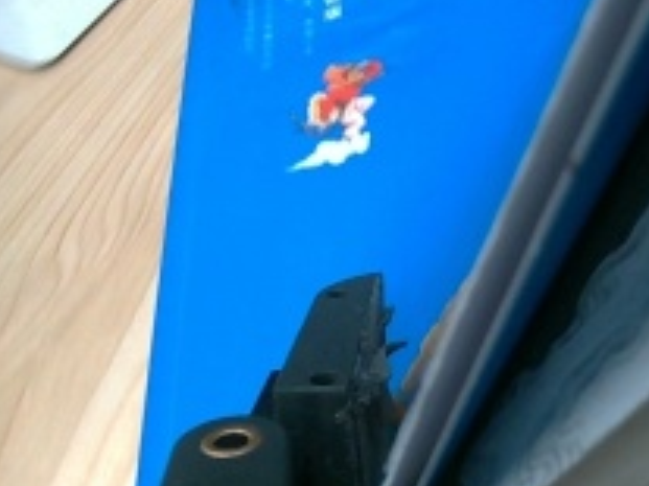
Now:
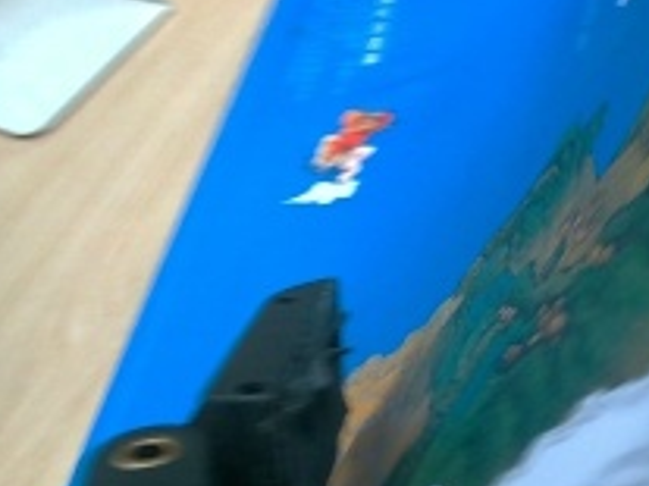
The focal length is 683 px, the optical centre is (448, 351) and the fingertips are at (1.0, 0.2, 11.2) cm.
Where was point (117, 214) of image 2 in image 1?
[118, 142]
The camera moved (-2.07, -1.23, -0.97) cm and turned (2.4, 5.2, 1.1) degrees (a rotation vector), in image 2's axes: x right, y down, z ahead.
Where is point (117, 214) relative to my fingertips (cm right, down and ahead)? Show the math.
Match in image 1: (118, 142)
Lens distortion: small
Without the rotation = (118, 142) rotated by (-2.4, -5.2, -1.1) degrees = (38, 170)
Parallax in x = 38 - 117 = -79 px
Pixels from centre = 38 - 448 = -410 px
Depth = (focal length × move right - pixels from centre × move ahead) / parallax = (683 × (-2.07) - (-410) × (-0.97)) / (-79) = (-1413.81 - 397.7) / (-79) = -1811.51 / (-79) = 22.9 cm
Right of the camera = (x - centre x) × depth / focal length = (117 - 448) × 22.9 / 683 = -11.1 cm
Down from the camera = (y - centre y) × depth / focal length = (214 - 351) × 22.9 / 683 = -4.6 cm
Offset = (right, down, depth) - fingertips = (-11.1, -4.6, 22.9) - (1.0, 0.2, 11.2) = (-12.1, -4.8, 11.7) cm
Between the fingers? no
